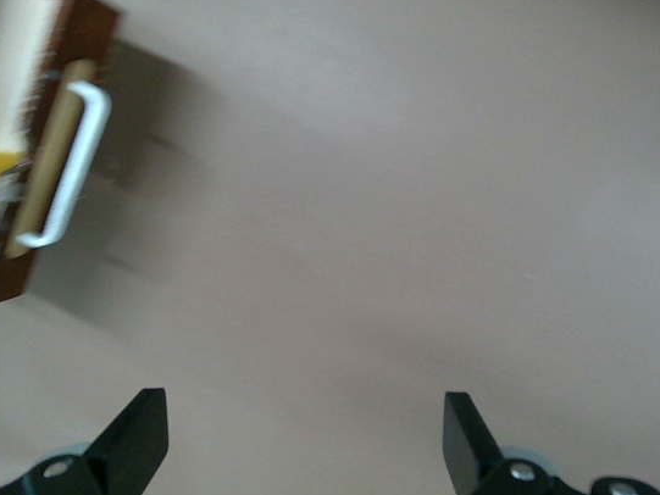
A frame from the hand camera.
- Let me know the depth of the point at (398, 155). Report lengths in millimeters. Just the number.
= 543
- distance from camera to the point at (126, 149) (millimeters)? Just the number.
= 593
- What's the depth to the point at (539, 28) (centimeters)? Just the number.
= 50.1
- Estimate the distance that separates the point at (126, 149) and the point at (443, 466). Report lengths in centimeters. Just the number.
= 55.7
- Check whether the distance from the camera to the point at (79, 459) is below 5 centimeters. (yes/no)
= no
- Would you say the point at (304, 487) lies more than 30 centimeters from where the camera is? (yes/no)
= yes
